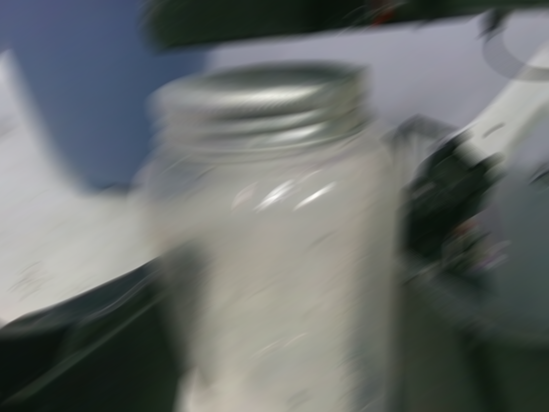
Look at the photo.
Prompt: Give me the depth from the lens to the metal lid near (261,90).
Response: From the viewpoint of this photo, the metal lid near (261,90) is 7.1 centimetres away.

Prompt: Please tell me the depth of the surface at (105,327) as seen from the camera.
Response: From the viewpoint of this photo, the surface at (105,327) is 8.0 centimetres away.

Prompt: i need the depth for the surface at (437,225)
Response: From the lens, the surface at (437,225) is about 48.7 centimetres away.

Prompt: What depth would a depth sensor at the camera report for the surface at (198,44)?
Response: The camera sees the surface at (198,44) at a depth of 13.0 centimetres.

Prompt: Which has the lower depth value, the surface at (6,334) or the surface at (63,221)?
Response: Between the surface at (63,221) and the surface at (6,334), the nearer to the camera turns out to be the surface at (6,334).

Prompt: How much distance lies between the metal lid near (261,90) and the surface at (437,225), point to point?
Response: The metal lid near (261,90) and the surface at (437,225) are 47.5 centimetres apart.

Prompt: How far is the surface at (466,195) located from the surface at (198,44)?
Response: The distance of the surface at (466,195) from the surface at (198,44) is about 39.4 centimetres.

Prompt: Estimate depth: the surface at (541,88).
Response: The z-distance from the camera to the surface at (541,88) is 38.3 centimetres.

